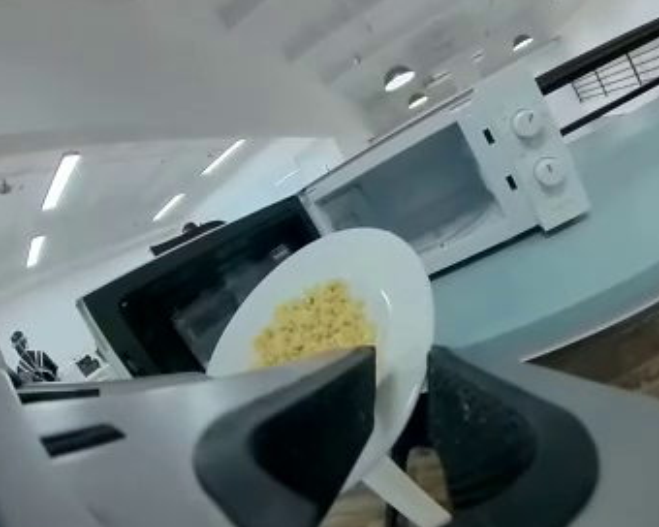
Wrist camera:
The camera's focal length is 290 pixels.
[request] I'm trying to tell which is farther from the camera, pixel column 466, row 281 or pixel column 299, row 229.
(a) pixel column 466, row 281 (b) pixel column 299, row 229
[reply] (b) pixel column 299, row 229
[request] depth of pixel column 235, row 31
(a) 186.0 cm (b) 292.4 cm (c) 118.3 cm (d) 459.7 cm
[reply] (b) 292.4 cm
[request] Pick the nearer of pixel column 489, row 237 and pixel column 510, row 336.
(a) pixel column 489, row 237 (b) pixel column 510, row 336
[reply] (b) pixel column 510, row 336
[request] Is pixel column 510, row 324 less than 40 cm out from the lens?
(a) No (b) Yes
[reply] (b) Yes
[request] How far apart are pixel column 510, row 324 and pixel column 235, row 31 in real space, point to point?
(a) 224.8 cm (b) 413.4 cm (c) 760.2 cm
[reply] (b) 413.4 cm
